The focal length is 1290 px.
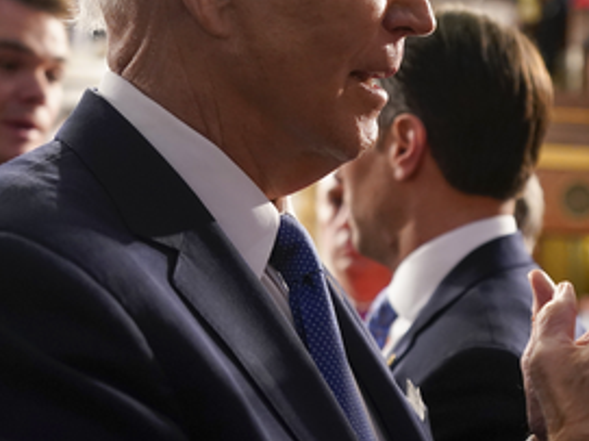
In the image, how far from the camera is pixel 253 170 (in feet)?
5.59

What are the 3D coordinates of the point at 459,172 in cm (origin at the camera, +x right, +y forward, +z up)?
(35, 270, 10)

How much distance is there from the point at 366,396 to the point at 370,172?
1142mm

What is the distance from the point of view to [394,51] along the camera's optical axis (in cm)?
176

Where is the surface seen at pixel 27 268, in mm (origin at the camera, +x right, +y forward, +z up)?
(-266, 1339, -47)

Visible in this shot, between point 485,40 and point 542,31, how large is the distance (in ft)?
37.5

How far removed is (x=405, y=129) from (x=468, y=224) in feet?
0.80

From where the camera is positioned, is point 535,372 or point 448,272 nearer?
point 535,372

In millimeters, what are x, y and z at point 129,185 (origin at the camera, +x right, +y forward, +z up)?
(-191, 1538, 41)

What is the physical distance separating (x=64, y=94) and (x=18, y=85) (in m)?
8.67

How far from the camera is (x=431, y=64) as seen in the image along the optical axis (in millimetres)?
2780

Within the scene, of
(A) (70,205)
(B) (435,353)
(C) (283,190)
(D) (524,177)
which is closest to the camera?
(A) (70,205)

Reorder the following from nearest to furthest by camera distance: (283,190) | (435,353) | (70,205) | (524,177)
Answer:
(70,205) < (283,190) < (435,353) < (524,177)

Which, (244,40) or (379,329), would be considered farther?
(379,329)

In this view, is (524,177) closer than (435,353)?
No

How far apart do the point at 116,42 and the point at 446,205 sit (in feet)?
3.74

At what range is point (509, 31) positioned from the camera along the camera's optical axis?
279cm

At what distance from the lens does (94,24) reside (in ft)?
6.03

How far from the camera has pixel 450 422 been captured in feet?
7.23

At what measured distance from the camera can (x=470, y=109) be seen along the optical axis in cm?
272

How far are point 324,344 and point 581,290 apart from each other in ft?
38.9

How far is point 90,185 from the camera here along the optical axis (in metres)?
1.52

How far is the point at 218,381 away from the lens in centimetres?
139
